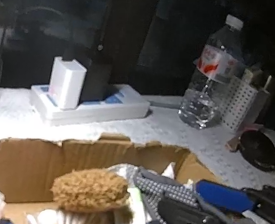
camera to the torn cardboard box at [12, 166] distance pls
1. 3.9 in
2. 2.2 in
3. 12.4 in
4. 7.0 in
4.

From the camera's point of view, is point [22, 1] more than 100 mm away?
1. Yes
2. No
1.

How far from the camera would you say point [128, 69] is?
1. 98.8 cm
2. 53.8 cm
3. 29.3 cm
2.

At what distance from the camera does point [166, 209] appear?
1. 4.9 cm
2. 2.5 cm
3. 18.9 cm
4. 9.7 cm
3.

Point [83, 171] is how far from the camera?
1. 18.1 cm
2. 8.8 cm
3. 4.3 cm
1.

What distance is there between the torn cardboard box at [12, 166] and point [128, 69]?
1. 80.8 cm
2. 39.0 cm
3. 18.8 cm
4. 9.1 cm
2.

